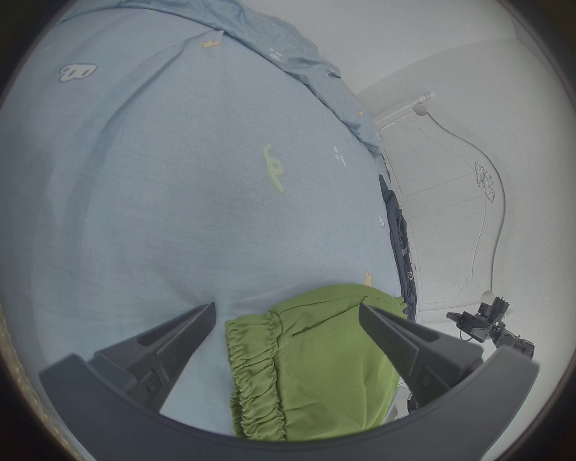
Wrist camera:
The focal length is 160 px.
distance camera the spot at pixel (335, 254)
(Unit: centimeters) about 18.4 cm
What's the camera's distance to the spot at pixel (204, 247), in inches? about 3.4 in
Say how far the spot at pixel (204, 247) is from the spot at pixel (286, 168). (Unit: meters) about 0.116 m
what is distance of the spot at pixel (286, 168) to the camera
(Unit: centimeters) about 15.9 cm
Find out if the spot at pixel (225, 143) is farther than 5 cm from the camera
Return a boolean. true
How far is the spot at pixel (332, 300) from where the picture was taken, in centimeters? about 13.8 cm
